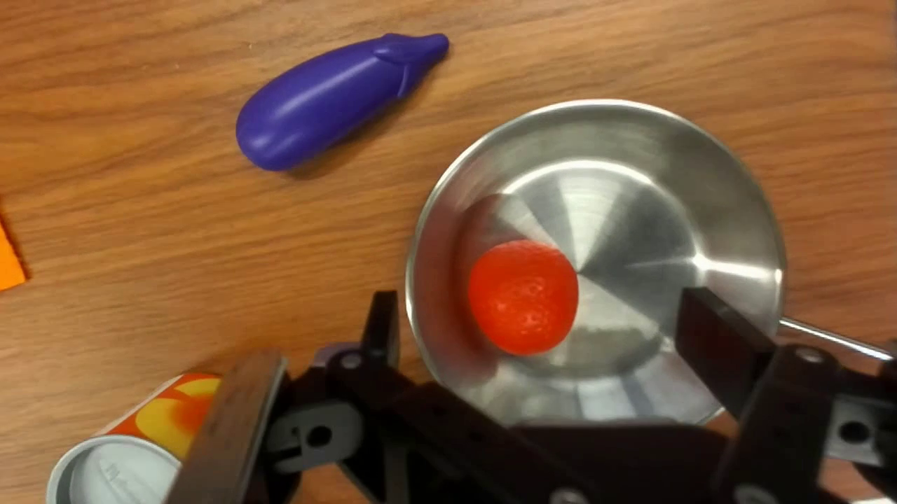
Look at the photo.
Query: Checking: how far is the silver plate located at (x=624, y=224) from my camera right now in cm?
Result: Approximately 21.7 cm.
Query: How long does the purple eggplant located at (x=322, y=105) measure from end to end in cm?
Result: Around 9.0 cm long.
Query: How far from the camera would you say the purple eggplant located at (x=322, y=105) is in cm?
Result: It's about 19.4 cm away.
